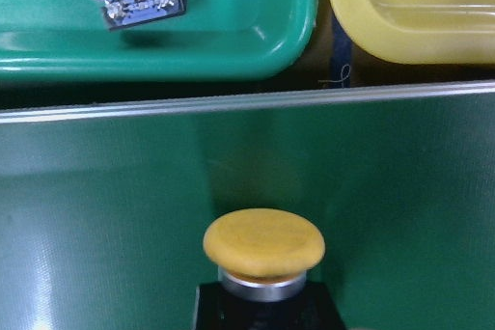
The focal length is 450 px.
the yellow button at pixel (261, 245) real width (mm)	38
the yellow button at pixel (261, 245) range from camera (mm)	141
